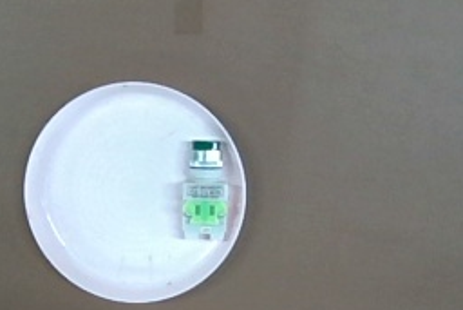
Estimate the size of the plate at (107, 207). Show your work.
Physical size ≈ 18.7 cm
Edges: (24, 193), (246, 193)
Apparent size = 246 - 24 = 222 px
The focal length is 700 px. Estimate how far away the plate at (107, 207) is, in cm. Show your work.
Distance from the camera = focal length · physical size / apparent size = 700 · 18.7 / 222 = 59.0 cm
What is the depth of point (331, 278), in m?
0.611
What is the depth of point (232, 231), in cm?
59.5
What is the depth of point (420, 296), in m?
0.613
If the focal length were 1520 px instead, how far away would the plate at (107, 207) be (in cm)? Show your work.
Distance from the camera = focal length · physical size / apparent size = 1520 · 18.7 / 222 = 128.0 cm
